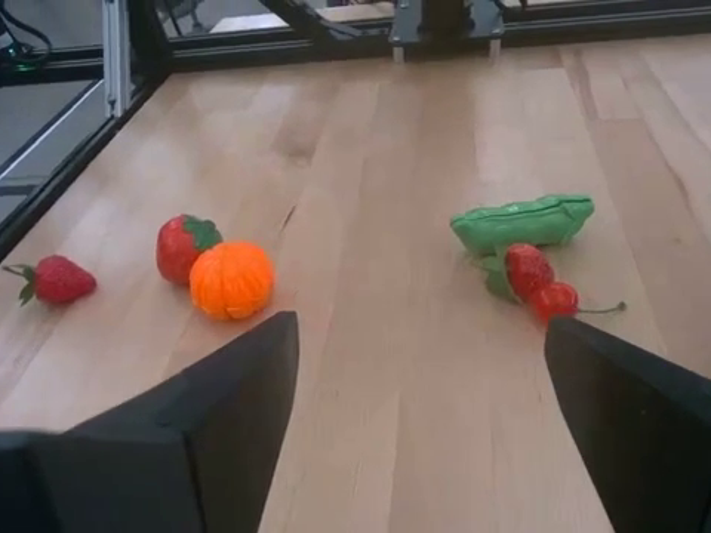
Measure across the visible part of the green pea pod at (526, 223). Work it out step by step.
Actual span ≈ 8.9 cm
Edge pixels: (456, 234), (591, 214)
Span in the image = √((591 − 456)² + (234 − 214)²) = 136 px
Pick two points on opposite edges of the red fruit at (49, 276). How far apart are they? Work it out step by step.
Actual span ≈ 3.3 cm
Edge pixels: (45, 258), (56, 304)
Span in the image = √((56 − 45)² + (304 − 258)²) = 47 px
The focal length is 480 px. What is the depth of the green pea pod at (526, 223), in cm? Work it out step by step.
Depth = focal length × actual span ÷ span in the image = 480 × 8.9 ÷ 136 = 31.4 cm
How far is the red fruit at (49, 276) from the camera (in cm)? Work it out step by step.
Depth = focal length × actual span ÷ span in the image = 480 × 3.3 ÷ 47 = 33.7 cm
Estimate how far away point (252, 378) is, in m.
0.073
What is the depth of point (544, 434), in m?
0.236
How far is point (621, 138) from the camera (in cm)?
40.4
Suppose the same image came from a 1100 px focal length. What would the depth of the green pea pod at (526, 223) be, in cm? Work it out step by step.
Depth = focal length × actual span ÷ span in the image = 1100 × 8.9 ÷ 136 = 72.0 cm
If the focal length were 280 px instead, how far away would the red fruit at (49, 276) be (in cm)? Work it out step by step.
Depth = focal length × actual span ÷ span in the image = 280 × 3.3 ÷ 47 = 19.7 cm
